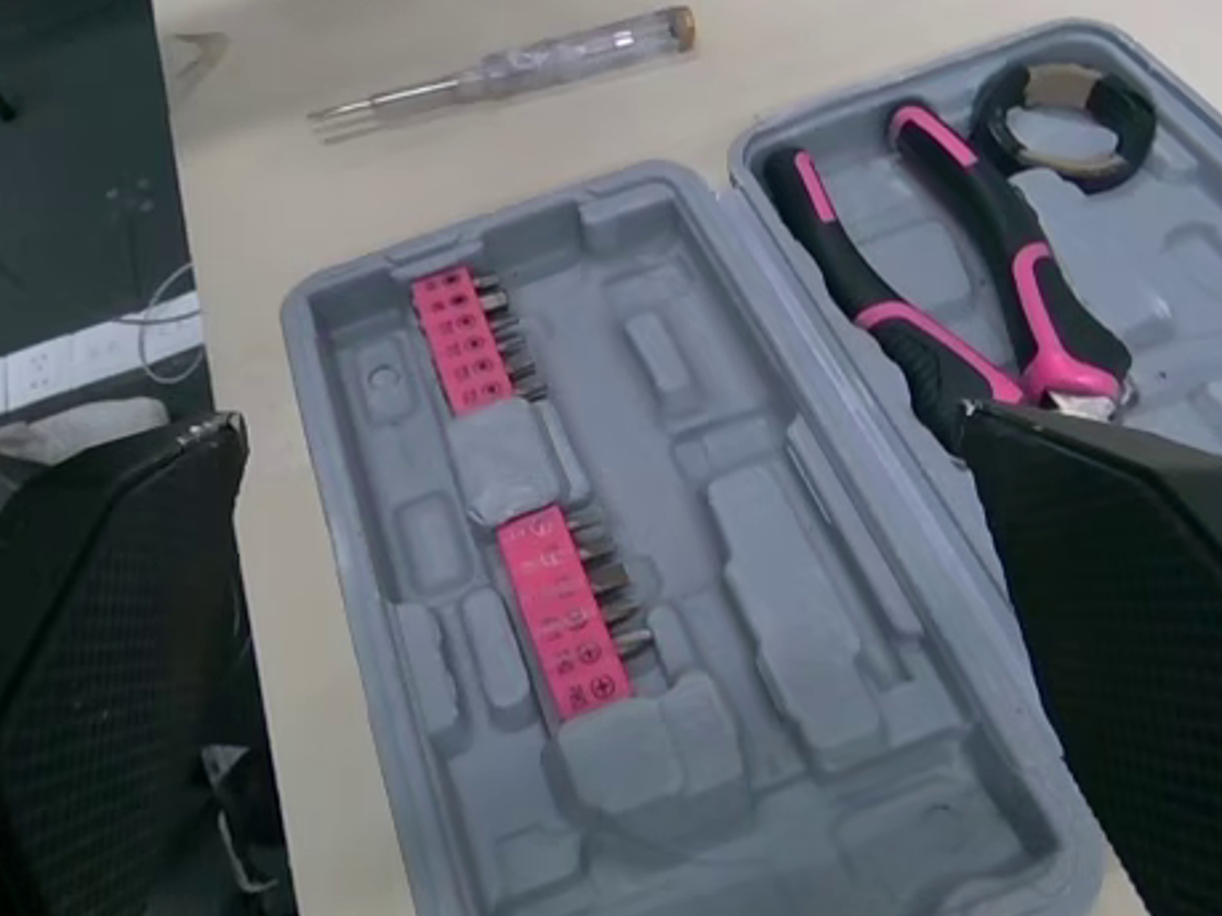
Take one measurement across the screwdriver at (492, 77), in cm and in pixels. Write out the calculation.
Physical size ≈ 12.9 cm
Edge pixels: (316, 123), (693, 26)
Size in the image = √((693 - 316)² + (123 - 26)²) = 389 px
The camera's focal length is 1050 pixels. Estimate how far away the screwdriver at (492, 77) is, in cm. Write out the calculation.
Distance = focal length · physical size / size in the image = 1050 · 12.9 / 389 = 34.8 cm
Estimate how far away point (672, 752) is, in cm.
19.9
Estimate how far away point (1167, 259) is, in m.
0.253
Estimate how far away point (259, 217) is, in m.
0.331
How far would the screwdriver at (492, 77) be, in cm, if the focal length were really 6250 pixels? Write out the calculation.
Distance = focal length · physical size / size in the image = 6250 · 12.9 / 389 = 207.3 cm
